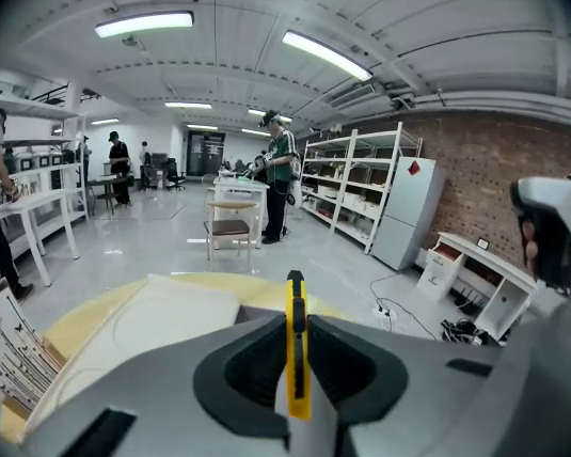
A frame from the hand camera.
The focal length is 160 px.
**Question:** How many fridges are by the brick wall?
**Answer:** There is one fridge by the brick wall.

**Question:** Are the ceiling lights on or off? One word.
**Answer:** On

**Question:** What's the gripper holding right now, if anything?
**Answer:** A slim yellow and black object

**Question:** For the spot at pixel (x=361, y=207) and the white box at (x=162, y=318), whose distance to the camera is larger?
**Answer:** The spot at pixel (x=361, y=207)

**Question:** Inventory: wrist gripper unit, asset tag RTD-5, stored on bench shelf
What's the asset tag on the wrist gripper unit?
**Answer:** RTD-5

